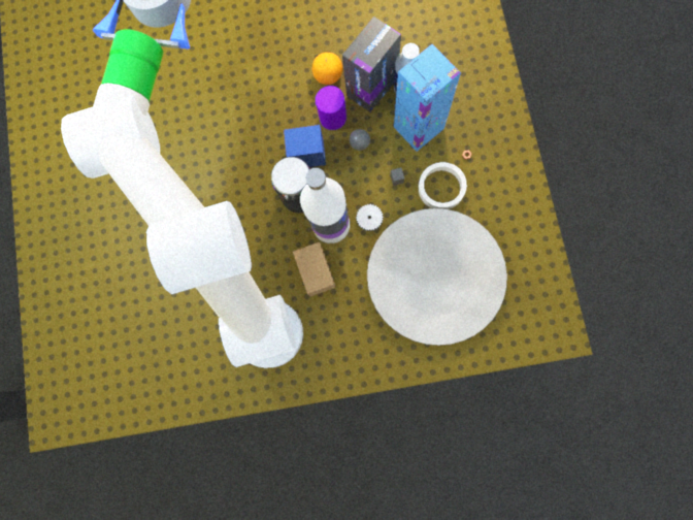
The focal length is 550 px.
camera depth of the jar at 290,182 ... 40 inches
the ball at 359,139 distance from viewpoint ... 44 inches
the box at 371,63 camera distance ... 40 inches
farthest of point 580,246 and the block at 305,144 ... point 580,246
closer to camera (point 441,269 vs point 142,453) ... point 441,269
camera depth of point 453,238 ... 43 inches
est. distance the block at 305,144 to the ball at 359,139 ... 4 inches
